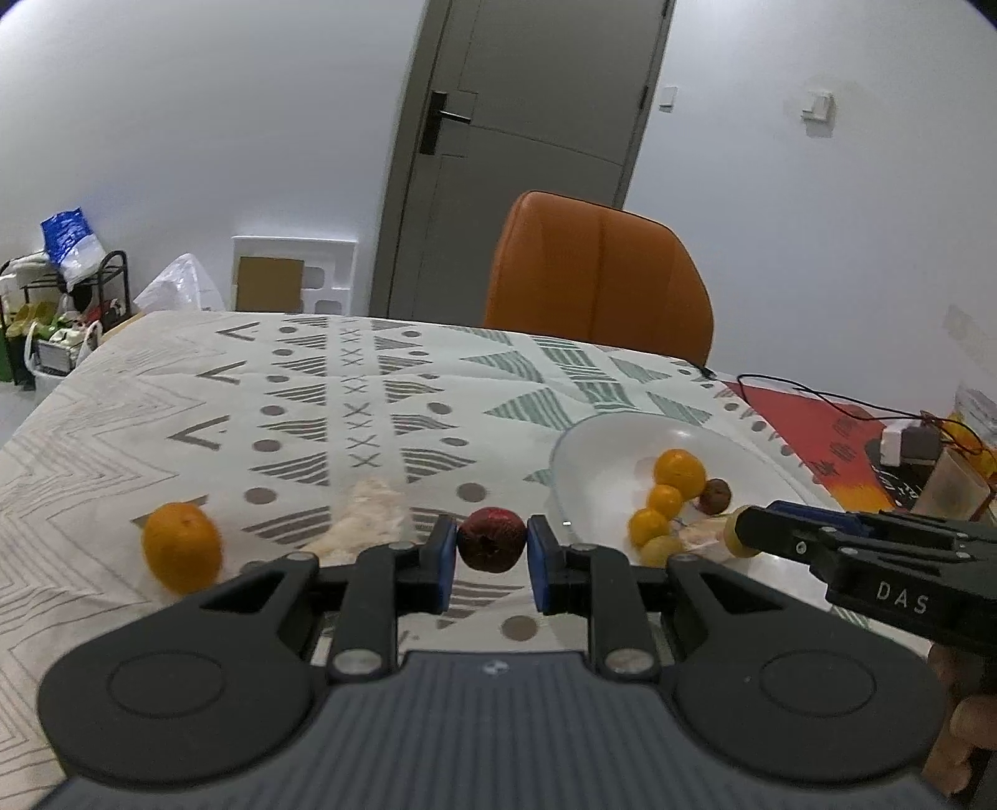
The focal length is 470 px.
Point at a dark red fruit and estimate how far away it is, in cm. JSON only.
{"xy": [493, 539], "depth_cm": 14.0}
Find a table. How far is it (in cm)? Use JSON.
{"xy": [187, 399], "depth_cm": 28.9}
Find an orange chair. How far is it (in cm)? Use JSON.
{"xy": [599, 275], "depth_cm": 80.0}
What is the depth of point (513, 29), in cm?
118.9
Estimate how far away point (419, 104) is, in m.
1.288
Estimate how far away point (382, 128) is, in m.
1.313
